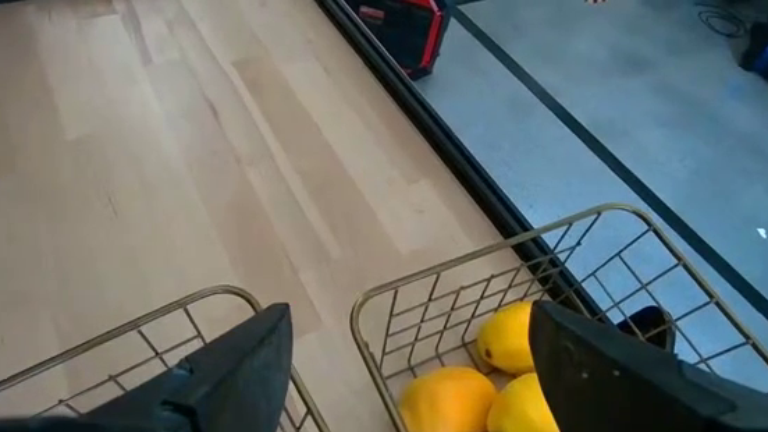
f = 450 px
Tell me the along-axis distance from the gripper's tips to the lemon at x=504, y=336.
19.5 centimetres.
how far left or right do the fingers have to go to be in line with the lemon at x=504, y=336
Right by 9.5 centimetres.
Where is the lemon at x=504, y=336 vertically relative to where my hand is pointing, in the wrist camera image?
Down by 12.3 centimetres.
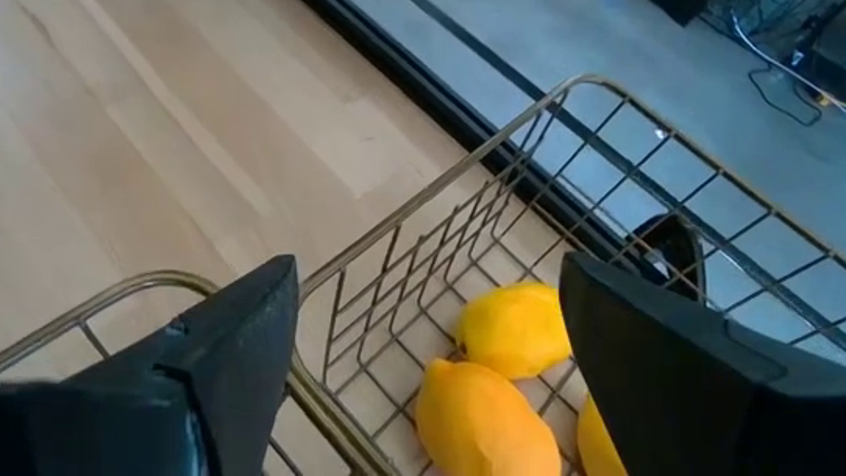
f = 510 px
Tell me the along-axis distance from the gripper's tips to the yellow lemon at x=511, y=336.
13.2 centimetres.
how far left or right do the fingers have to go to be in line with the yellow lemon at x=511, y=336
Right by 6.1 centimetres.
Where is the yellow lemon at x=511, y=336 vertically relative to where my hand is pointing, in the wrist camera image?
Down by 11.2 centimetres.
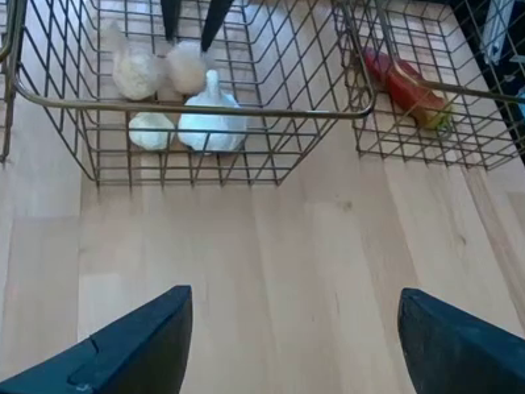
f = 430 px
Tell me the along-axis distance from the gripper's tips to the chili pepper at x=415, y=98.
35.5 centimetres.
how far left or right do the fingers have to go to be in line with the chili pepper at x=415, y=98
Right by 14.7 centimetres.
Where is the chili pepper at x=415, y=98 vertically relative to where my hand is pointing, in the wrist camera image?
Up by 3.0 centimetres.
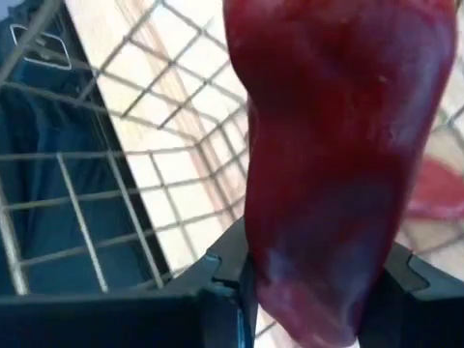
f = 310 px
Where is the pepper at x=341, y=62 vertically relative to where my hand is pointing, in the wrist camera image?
Up by 5.4 centimetres.
